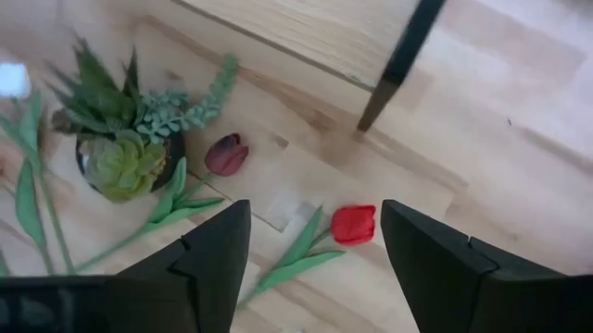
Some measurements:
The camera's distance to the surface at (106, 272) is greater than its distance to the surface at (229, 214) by 25.5 cm.
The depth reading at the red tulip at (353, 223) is 30.2 cm.
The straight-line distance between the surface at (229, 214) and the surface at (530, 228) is 32.6 cm.
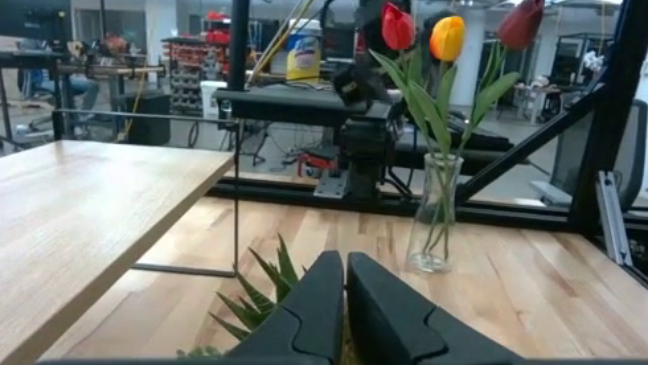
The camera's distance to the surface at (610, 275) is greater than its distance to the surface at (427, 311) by 52.3 cm.
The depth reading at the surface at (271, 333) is 6.4 cm.
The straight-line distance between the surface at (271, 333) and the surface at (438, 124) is 48.2 cm.
